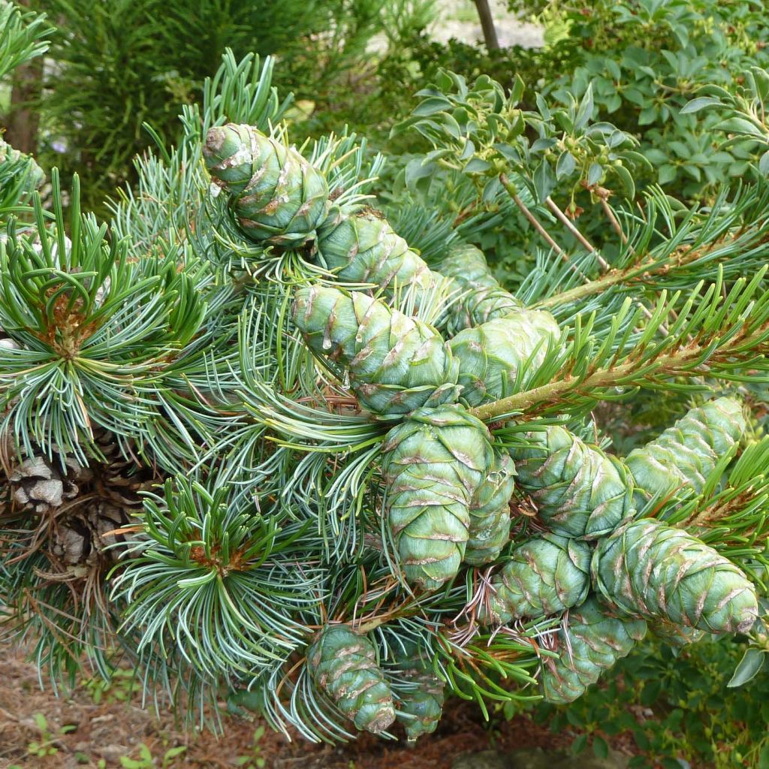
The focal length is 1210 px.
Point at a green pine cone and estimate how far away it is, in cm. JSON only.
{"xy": [433, 488], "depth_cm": 40.5}
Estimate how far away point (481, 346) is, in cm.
42.6
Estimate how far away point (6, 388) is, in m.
0.47
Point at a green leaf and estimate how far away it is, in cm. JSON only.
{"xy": [584, 109], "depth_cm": 59.7}
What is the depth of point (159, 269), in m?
0.47
